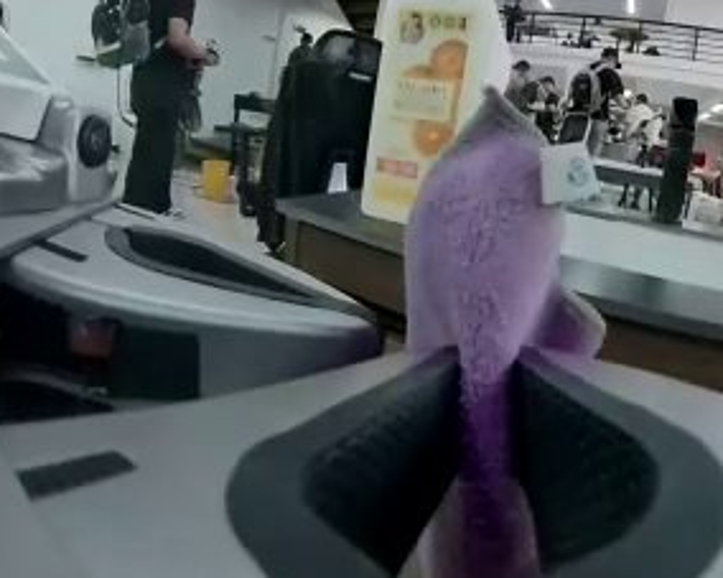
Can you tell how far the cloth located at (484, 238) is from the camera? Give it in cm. Estimated at 10.4 centimeters.
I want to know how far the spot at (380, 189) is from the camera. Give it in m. Estimated at 0.361 meters.
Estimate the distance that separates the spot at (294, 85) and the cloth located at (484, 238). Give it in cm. 137.5 centimeters
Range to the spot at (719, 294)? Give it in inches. 9.3 inches or so.
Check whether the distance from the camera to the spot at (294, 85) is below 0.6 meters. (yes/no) no
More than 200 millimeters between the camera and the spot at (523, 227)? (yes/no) no
